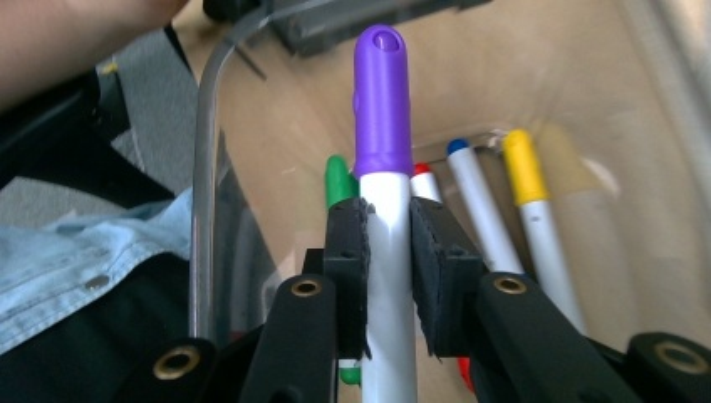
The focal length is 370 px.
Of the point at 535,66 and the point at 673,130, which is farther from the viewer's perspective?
the point at 535,66

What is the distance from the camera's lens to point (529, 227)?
8.03 inches

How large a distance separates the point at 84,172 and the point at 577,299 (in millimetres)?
490

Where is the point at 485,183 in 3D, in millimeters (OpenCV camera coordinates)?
(78, -10, 218)

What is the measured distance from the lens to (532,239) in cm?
20.2

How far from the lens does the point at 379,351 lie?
8.7 centimetres

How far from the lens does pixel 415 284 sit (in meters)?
0.092

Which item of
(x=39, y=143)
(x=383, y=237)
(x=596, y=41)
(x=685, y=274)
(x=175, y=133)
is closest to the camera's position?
(x=383, y=237)

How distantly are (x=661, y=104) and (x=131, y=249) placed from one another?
381mm

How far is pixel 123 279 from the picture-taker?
0.884ft

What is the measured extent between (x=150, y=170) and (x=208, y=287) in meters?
1.187

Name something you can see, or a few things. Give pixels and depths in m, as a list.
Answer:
- purple-capped marker [384,158]: 0.101 m

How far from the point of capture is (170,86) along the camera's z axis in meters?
1.220

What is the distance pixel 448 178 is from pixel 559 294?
3.70 inches

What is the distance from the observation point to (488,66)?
25.4 centimetres

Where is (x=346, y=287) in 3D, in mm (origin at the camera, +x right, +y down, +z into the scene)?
(-2, 18, 75)

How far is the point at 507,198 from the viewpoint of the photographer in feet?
0.740

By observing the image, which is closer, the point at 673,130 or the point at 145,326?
the point at 673,130
